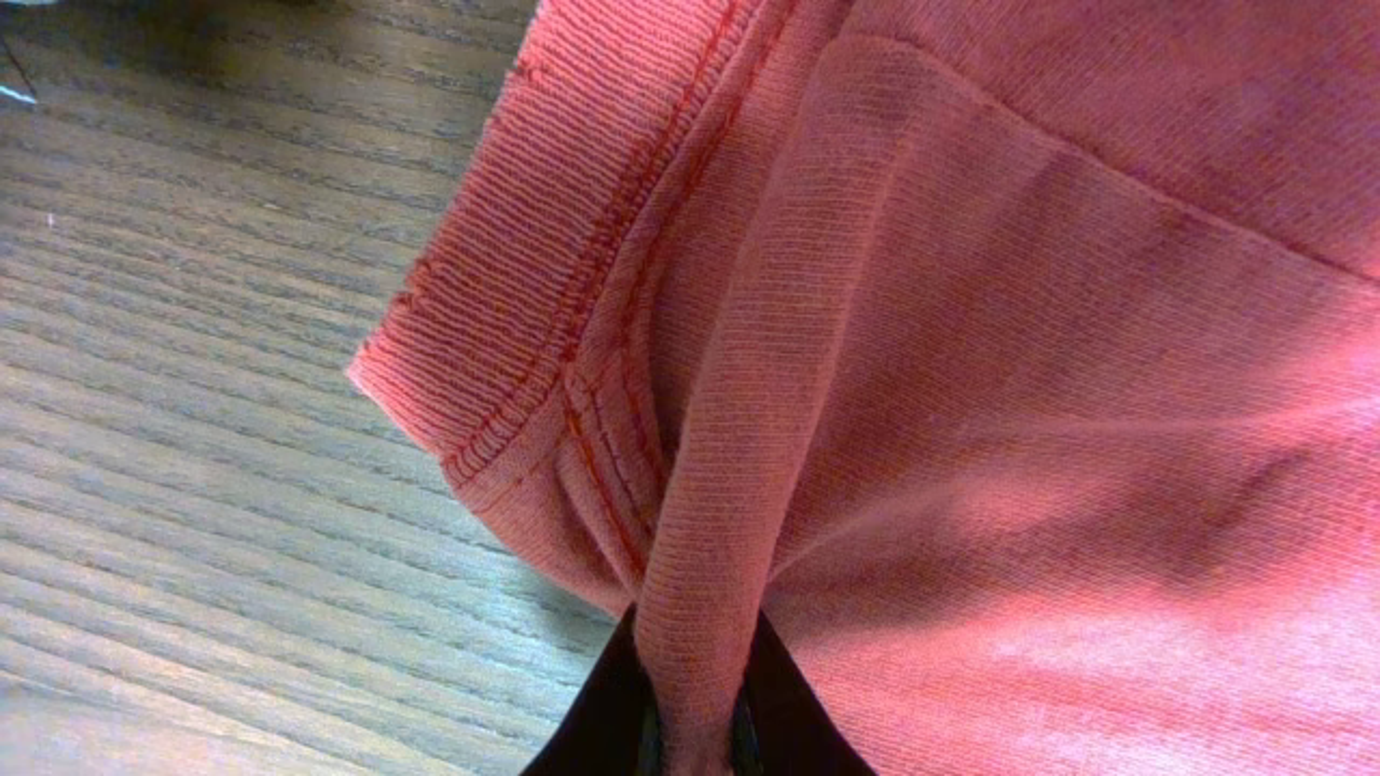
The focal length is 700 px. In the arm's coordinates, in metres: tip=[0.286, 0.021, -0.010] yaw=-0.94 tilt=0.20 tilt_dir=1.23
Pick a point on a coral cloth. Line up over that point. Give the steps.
Coral cloth: at (874, 345)
Spot straight below the gripper: (688, 636)
Offset right in the image ≈ 0.021 m
Offset up in the image ≈ 0.041 m
Image right, in the arm's axes = (cos(yaw), sin(yaw)) = (cos(-0.94), sin(-0.94)) = (0.590, -0.808)
Image up, in the arm's axes = (-sin(yaw), cos(yaw)) = (0.808, 0.590)
Move = offset right · image right + offset up · image up = 0.021 · (0.590, -0.808) + 0.041 · (0.808, 0.590) = (0.046, 0.007) m
Goal = tip + move = (0.286, 0.021) + (0.046, 0.007) = (0.332, 0.028) m
Distance to move = √(0.046² + 0.007²) = 0.047 m
Lined up to begin with (within 0.02 m)? 0.047 ≥ 0.02, so no
